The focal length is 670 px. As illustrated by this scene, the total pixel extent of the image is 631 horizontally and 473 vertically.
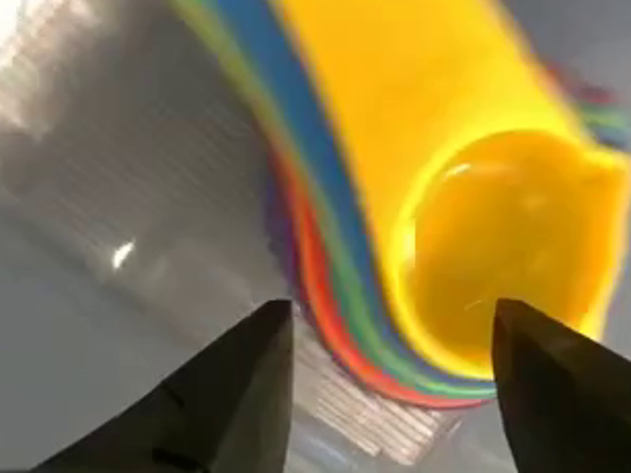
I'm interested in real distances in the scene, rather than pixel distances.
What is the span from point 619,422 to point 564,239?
7.9 cm

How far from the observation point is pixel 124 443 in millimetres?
64

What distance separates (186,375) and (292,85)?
62 mm

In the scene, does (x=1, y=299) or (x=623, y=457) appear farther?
(x=1, y=299)

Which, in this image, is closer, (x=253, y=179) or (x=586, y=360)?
(x=586, y=360)

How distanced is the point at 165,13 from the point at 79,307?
84 millimetres

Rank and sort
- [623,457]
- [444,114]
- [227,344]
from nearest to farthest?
[623,457] < [227,344] < [444,114]

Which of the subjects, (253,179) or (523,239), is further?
(253,179)

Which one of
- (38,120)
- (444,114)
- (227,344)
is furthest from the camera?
(38,120)

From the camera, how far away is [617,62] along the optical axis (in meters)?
0.221

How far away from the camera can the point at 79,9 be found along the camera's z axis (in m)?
0.172

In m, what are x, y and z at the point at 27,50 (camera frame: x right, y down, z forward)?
(-0.072, -0.047, 0.171)

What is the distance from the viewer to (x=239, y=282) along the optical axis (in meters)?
0.201

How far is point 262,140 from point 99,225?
0.165 feet

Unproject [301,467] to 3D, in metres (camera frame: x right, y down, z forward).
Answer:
(-0.005, 0.076, 0.221)

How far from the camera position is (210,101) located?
0.610 ft

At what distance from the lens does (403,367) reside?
143 mm

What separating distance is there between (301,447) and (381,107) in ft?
0.443

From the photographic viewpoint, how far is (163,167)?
187mm

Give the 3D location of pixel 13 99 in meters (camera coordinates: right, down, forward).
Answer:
(-0.076, -0.035, 0.172)

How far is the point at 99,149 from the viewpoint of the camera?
0.181m

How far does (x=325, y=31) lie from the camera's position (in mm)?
119

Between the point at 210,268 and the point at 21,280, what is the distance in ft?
0.165
